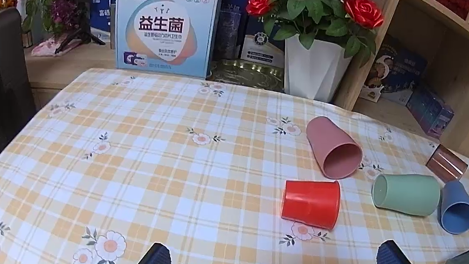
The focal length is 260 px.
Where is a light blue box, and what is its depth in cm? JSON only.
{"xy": [166, 25], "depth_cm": 51.6}
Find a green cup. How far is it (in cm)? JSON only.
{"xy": [411, 194], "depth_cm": 36.0}
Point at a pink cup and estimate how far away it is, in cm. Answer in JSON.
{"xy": [326, 144], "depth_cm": 38.9}
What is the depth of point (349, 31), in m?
0.425
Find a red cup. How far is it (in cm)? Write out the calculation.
Location: (309, 202)
Endpoints: (283, 199), (339, 206)
Apparent size = sqrt((339 - 283)^2 + (206 - 199)^2) = 56 px
Actual size ≈ 6.7 cm
Distance = focal length * actual size / apparent size = 260 * 6.7 / 56 = 31.1 cm
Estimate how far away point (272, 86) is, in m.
0.666
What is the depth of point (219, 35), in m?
0.666
